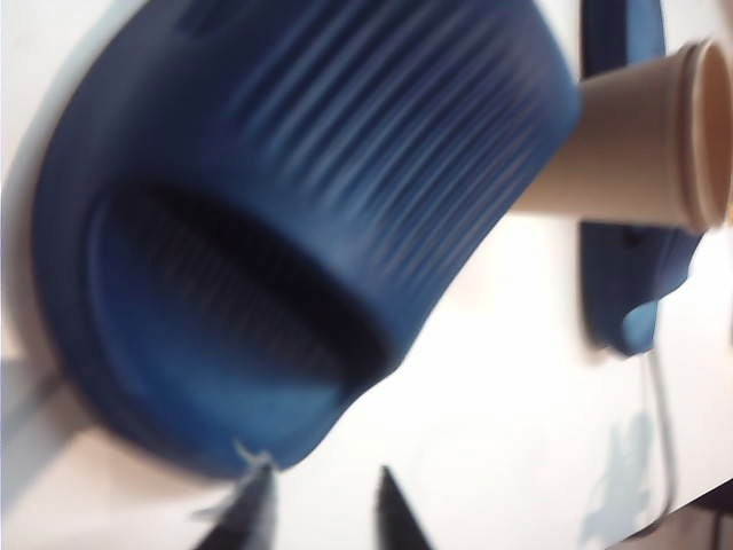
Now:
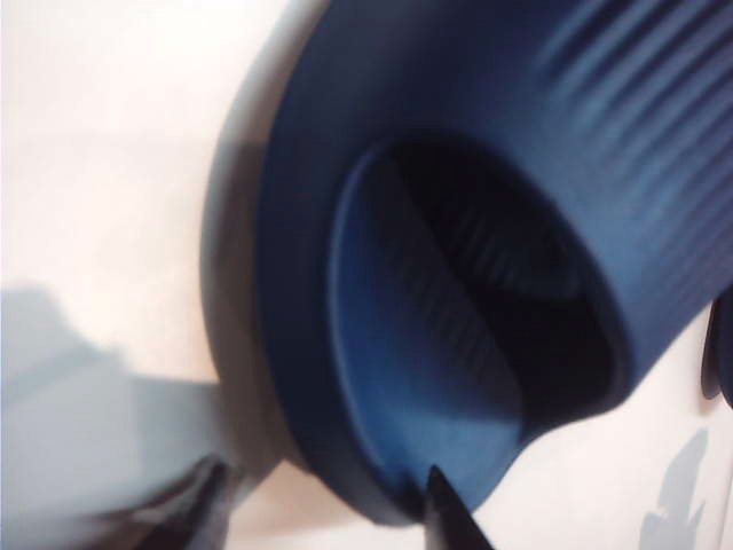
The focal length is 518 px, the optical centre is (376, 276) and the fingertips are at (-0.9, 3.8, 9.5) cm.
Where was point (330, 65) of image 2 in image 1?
[81, 128]
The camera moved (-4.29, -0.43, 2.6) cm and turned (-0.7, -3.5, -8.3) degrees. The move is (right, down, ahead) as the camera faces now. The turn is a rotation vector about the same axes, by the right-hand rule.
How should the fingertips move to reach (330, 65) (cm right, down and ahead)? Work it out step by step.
Match in image 1: (81, 128)
Lens distortion: small
Corrected for the turn = (81, 128) rotated by (0.7, 3.5, 8.3) degrees = (144, 88)
Shift in x = 144 - 330 = -186 px
Pixels from centre = 144 - 376 = -232 px
Depth = (focal length × move right - pixels from centre × move ahead) / shift = (518 × (-4.29) - (-232) × 2.6) / (-186) = (-2222.22 - (-603.2)) / (-186) = -1619.02 / (-186) = 8.7 cm
Right of the camera = (x - centre x) × depth / focal length = (330 - 376) × 8.7 / 518 = -0.8 cm
Down from the camera = (y - centre y) × depth / focal length = (65 - 276) × 8.7 / 518 = -3.5 cm
Offset = (right, down, depth) - fingertips = (-0.8, -3.5, 8.7) - (-0.9, 3.8, 9.5) = (0.1, -7.3, -0.8) cm
Between the fingers? no
